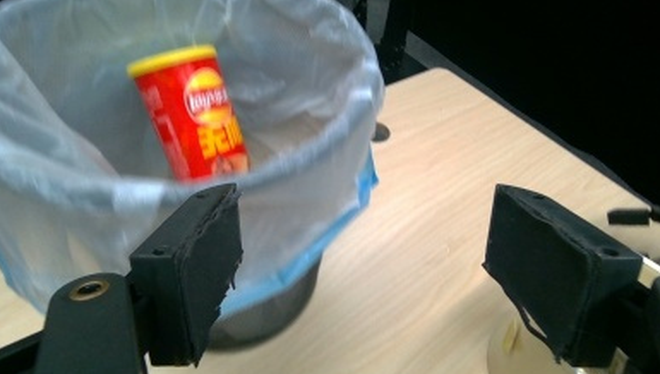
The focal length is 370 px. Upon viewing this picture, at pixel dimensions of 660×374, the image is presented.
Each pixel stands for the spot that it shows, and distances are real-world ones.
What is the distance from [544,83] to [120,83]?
1.463m

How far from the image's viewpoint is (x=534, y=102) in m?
1.432

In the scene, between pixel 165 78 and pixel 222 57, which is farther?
pixel 222 57

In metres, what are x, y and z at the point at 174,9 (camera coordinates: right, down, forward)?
(-0.123, -0.140, 0.294)

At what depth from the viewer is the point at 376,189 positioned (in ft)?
1.701

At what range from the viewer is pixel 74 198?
15.9cm

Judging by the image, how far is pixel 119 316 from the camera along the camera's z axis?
0.058 meters

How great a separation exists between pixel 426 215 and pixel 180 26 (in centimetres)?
35.8

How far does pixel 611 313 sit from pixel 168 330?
0.083 meters

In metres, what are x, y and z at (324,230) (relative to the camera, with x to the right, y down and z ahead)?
(-0.003, 0.027, 0.233)

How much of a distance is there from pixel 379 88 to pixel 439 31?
1.618 meters

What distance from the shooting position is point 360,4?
121.1 cm

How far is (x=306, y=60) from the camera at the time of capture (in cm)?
30.5

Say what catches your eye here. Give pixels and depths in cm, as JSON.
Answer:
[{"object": "snack can", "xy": [192, 114], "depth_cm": 28.0}]

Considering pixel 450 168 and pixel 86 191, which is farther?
pixel 450 168

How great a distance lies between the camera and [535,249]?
0.267ft

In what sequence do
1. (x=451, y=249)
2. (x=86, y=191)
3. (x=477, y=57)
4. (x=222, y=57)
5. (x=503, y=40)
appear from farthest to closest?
(x=477, y=57), (x=503, y=40), (x=451, y=249), (x=222, y=57), (x=86, y=191)

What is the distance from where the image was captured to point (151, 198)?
16.1 cm
